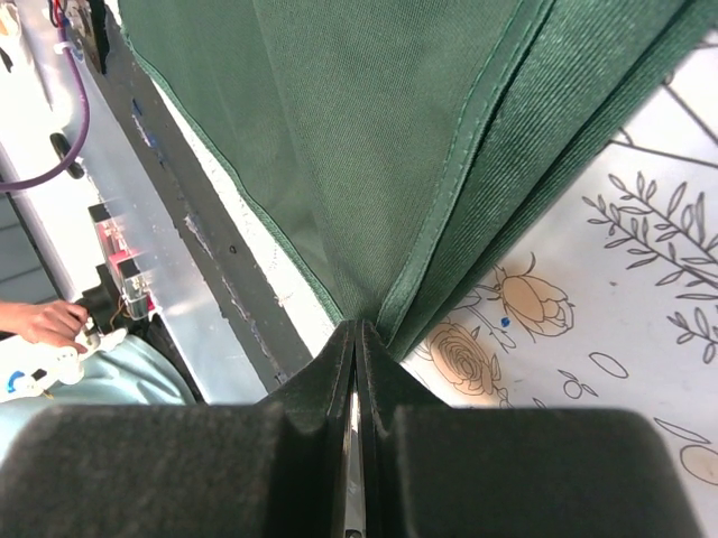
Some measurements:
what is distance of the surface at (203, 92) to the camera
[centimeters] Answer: About 19.9 cm
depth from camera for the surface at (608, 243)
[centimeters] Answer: About 8.6 cm
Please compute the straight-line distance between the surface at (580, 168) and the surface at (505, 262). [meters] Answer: About 0.032 m
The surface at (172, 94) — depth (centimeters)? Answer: About 22.9 cm
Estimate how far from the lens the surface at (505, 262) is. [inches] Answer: About 4.3 in
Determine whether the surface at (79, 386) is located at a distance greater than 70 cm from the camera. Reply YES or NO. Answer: YES
